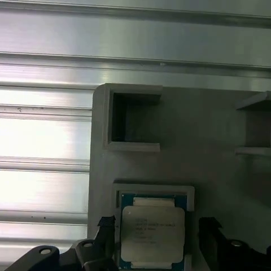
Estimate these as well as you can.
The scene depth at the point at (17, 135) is 6.8 inches.
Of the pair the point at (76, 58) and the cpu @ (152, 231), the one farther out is the point at (76, 58).
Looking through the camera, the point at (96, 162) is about 6.5 inches away.
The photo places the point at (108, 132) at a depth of 5.0 inches.
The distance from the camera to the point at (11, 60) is 6.9 inches.
